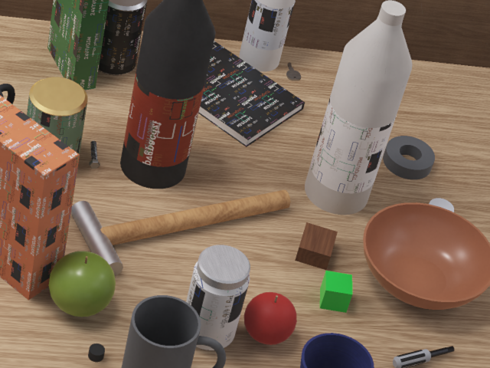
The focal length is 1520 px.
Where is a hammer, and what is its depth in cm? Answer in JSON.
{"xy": [167, 222], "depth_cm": 191.6}
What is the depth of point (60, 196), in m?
1.727
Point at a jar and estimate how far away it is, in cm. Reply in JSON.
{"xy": [219, 291], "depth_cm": 173.4}
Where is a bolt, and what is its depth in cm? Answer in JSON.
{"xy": [94, 160], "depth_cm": 199.1}
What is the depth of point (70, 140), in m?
1.938
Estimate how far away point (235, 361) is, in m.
1.802
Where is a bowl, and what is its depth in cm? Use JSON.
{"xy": [427, 255], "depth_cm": 198.8}
